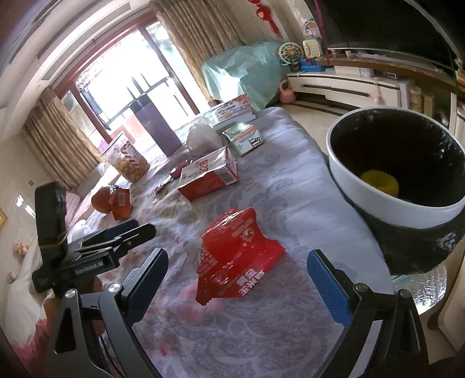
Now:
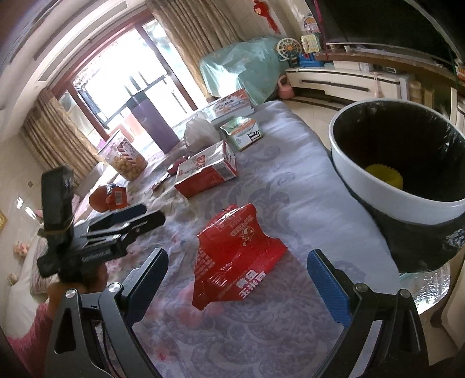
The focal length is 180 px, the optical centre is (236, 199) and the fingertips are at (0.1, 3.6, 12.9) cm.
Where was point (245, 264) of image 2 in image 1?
[245, 263]
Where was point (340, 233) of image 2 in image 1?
[334, 236]
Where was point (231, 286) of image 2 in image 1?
[232, 284]
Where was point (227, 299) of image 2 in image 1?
[228, 296]
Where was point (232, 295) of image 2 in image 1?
[233, 292]
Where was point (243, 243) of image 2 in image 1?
[243, 244]
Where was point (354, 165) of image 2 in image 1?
[348, 173]
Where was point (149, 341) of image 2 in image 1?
[151, 337]
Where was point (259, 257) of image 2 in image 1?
[258, 257]
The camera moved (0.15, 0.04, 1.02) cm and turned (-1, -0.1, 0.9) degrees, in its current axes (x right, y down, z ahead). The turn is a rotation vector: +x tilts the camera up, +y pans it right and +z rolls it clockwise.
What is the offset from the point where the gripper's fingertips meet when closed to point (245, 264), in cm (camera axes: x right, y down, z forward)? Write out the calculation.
In image 1: (245, 263)
Lens distortion: small
Without the rotation = (245, 263) rotated by (1, 0.1, -0.9) degrees = (246, 259)
Shift in y = 259 - 264 = -5 px, too small to triangulate
Depth by eye ≈ 11.8 cm
Right of the camera = (x - centre x) × depth / focal length = (245 - 236) × 11.8 / 180 = 0.6 cm
Down from the camera = (y - centre y) × depth / focal length = (264 - 199) × 11.8 / 180 = 4.3 cm
From the fingertips = (right, down, depth) - fingertips = (0.6, 4.3, 11.8) - (0.1, 3.6, 12.9) = (0.5, 0.7, -1.1) cm
Between the fingers? yes
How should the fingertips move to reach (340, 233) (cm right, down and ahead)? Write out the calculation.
In image 1: (334, 236)
Lens distortion: too large to triangulate
Depth by eye ≈ 11.5 cm
Right of the camera ≈ 7.6 cm
Down from the camera ≈ 2.5 cm
From the fingertips = (right, down, depth) - fingertips = (7.6, 2.5, 11.5) - (0.1, 3.6, 12.9) = (7.5, -1.1, -1.4) cm
Between the fingers? no
